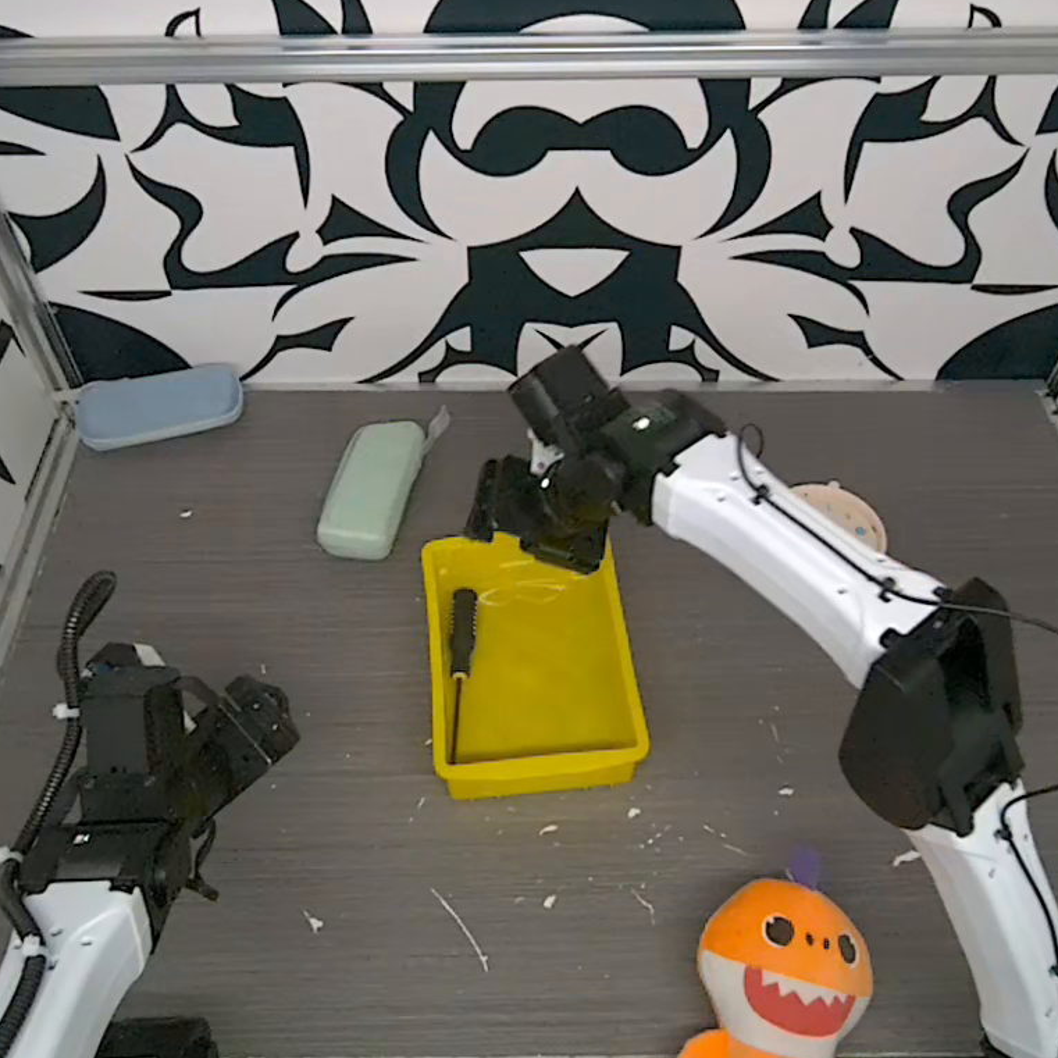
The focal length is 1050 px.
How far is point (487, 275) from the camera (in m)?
1.165
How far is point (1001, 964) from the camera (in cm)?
63.3
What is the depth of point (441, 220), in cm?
111.4
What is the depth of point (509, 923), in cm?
85.4
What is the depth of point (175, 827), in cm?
64.6
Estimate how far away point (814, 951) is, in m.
0.751
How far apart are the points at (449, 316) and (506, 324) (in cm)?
6.6
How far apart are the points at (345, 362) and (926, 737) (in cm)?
86.7
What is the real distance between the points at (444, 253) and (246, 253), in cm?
21.5
